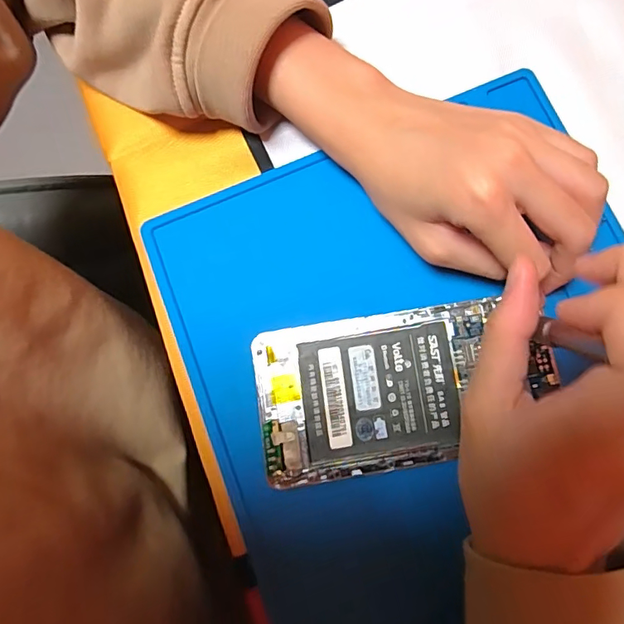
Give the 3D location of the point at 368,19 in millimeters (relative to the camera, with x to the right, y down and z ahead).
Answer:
(34, -175, 260)

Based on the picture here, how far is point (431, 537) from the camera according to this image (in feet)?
0.715

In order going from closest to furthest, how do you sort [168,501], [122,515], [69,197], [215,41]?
[215,41] → [122,515] → [168,501] → [69,197]

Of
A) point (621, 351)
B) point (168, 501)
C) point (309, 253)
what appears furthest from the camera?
point (168, 501)

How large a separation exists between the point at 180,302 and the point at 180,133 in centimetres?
9.3

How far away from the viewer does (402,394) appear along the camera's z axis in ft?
0.740

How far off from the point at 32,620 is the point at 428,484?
0.202 meters

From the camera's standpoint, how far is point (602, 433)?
11.3 cm

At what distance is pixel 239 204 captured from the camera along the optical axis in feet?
0.830

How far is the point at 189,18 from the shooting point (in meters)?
0.202

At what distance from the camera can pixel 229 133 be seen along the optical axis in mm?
252

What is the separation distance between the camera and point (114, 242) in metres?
0.499

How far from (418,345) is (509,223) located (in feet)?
0.262

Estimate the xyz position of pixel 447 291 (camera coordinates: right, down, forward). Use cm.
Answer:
(6.8, -1.1, 22.8)

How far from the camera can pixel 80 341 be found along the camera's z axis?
0.310m

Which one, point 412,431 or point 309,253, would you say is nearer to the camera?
point 412,431

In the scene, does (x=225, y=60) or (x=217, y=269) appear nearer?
(x=225, y=60)

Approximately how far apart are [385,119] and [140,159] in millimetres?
140

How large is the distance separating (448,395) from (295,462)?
0.254 ft

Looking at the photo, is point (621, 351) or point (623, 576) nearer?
point (621, 351)

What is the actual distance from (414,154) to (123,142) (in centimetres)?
16.7

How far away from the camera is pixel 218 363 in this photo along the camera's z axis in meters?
0.249

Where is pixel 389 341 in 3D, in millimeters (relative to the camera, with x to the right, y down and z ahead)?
(39, 13, 228)
